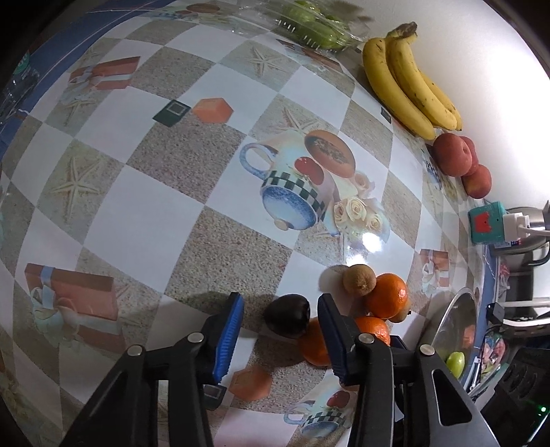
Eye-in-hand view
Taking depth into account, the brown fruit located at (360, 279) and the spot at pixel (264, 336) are 0.077 m apart.
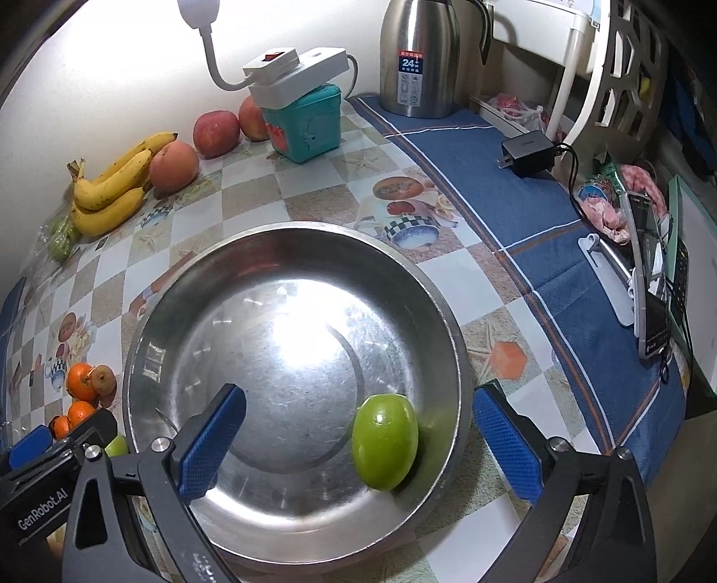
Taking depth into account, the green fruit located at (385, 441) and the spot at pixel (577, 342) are 0.184 m apart.
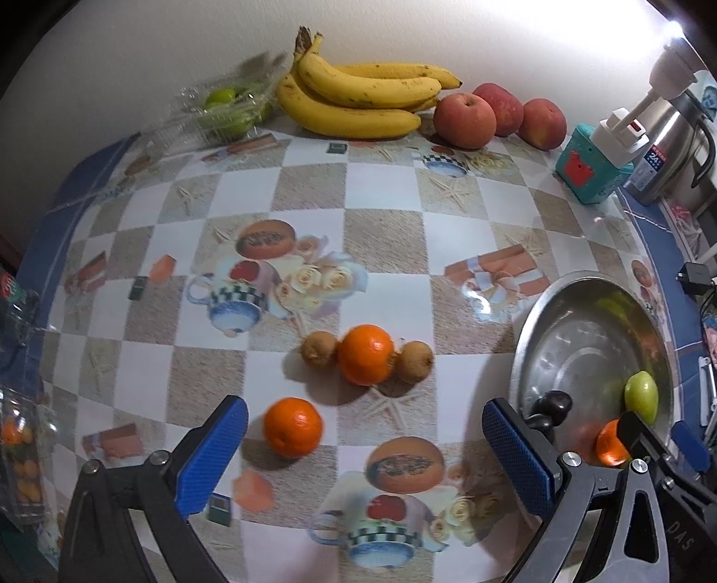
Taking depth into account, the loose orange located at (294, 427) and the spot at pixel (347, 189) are 0.200 m apart.
